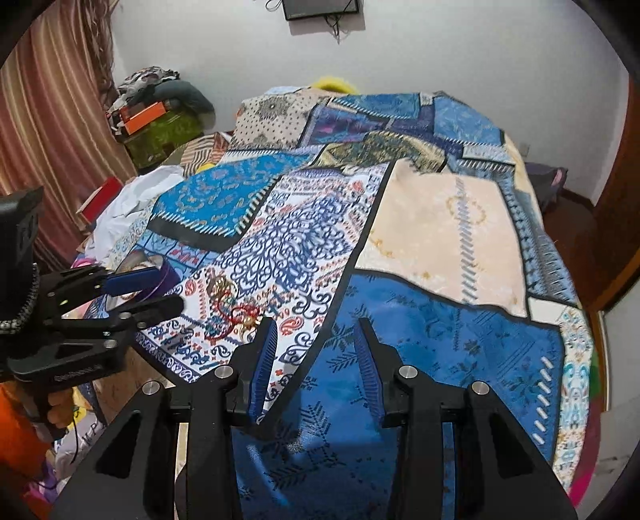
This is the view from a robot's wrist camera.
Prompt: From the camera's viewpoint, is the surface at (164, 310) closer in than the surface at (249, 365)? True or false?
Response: false

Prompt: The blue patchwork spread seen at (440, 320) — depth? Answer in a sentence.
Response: The depth is 15.7 centimeters.

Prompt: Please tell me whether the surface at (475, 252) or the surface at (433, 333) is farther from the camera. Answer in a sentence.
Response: The surface at (475, 252) is farther.

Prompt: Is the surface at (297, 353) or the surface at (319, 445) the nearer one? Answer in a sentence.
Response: The surface at (319, 445) is the nearer one.

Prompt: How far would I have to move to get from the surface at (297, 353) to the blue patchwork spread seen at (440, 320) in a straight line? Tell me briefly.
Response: Straight line: 10.3 centimeters.

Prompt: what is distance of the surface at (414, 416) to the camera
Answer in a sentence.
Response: The depth is 5.8 centimeters.

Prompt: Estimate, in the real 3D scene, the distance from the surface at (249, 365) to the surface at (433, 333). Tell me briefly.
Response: Around 12.4 centimeters.

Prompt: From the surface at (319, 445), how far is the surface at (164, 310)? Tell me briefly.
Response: Straight line: 13.2 centimeters.

